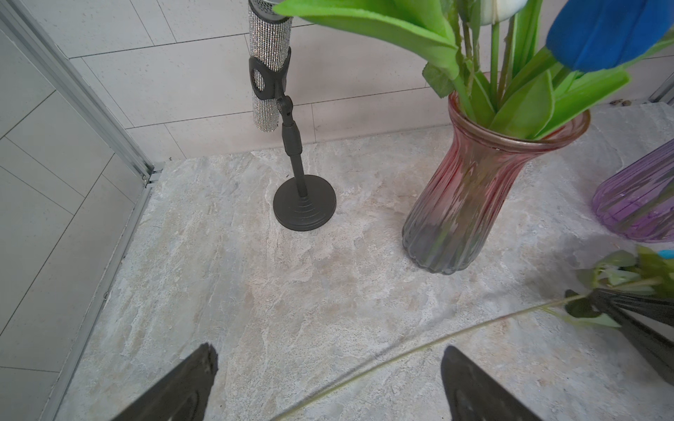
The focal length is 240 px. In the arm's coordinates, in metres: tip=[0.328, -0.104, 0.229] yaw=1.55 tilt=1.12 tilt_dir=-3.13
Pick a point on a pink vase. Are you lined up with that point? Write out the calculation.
Pink vase: at (460, 202)
Where the gripper would land if lowered straight down: (340, 389)
Offset right in the picture ≈ 0.136 m
Offset up in the picture ≈ 0.148 m
Picture right, in the arm's axes = (cos(yaw), sin(yaw)) = (cos(1.55), sin(1.55)) = (0.021, 1.000)
Picture up, in the arm's axes = (-sin(yaw), cos(yaw)) = (-1.000, 0.021)
Move = offset right × picture right + offset up × picture up = 0.136 × (0.021, 1.000) + 0.148 × (-1.000, 0.021) = (-0.145, 0.139) m
Target = tip + move = (0.328, -0.104) + (-0.145, 0.139) = (0.183, 0.035) m
Distance to move = √((-0.145)² + 0.139²) = 0.201 m
Lined up (within 0.02 m)? 0.201 ≥ 0.02, so no
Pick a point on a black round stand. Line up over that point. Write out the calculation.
Black round stand: at (303, 214)
Where the gripper would land if lowered straight down: (340, 389)
Offset right in the picture ≈ -0.056 m
Offset up in the picture ≈ 0.228 m
Picture right, in the arm's axes = (cos(yaw), sin(yaw)) = (cos(1.55), sin(1.55)) = (0.021, 1.000)
Picture up, in the arm's axes = (-sin(yaw), cos(yaw)) = (-1.000, 0.021)
Move = offset right × picture right + offset up × picture up = -0.056 × (0.021, 1.000) + 0.228 × (-1.000, 0.021) = (-0.229, -0.051) m
Target = tip + move = (0.328, -0.104) + (-0.229, -0.051) = (0.099, -0.155) m
Distance to move = √((-0.229)² + (-0.051)²) = 0.235 m
Lined up already (within 0.02 m)? 0.235 ≥ 0.02, so no
